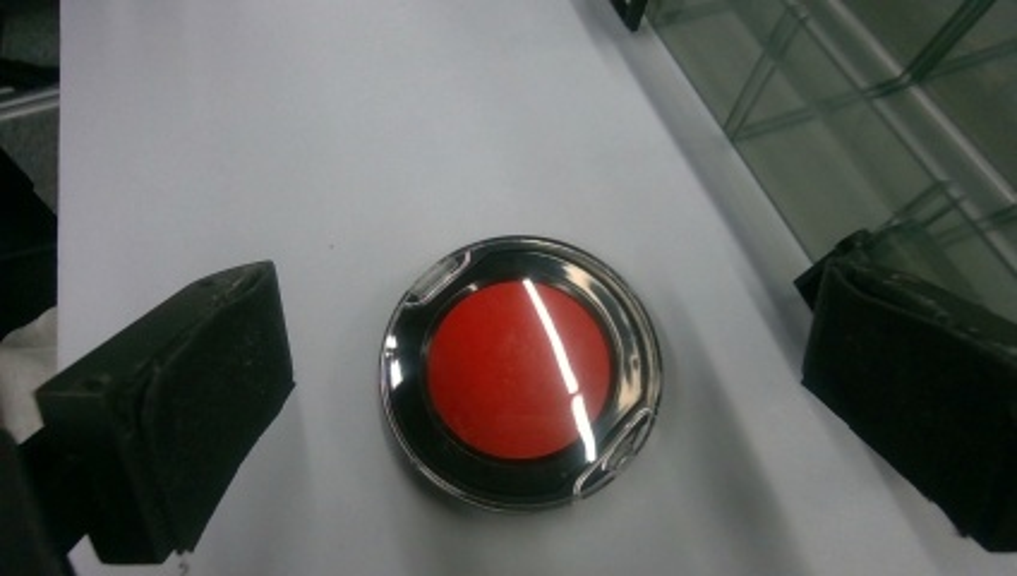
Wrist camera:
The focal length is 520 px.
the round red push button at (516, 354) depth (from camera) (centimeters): 11.6
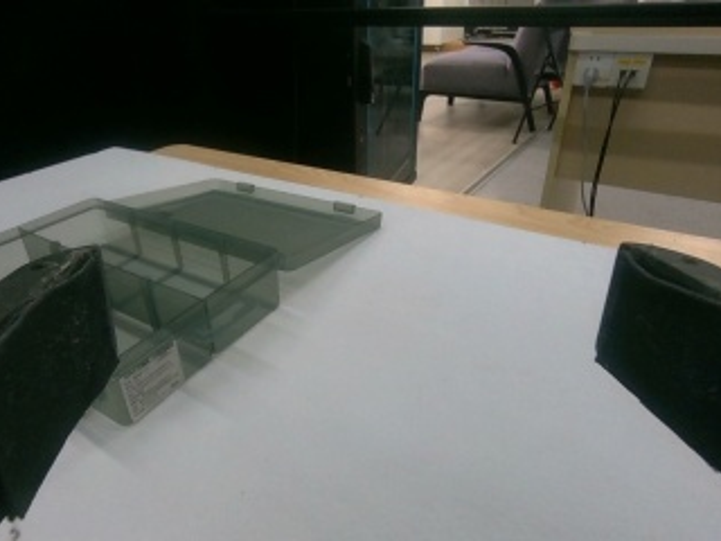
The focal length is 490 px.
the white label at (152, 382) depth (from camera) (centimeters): 24.3
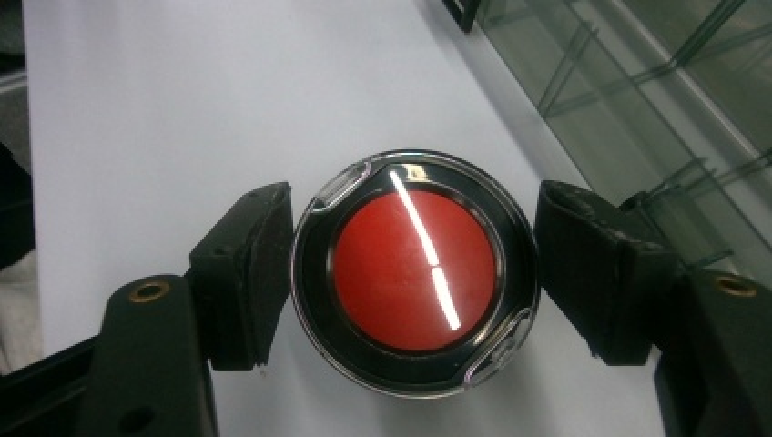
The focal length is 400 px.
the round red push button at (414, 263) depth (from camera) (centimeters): 8.8
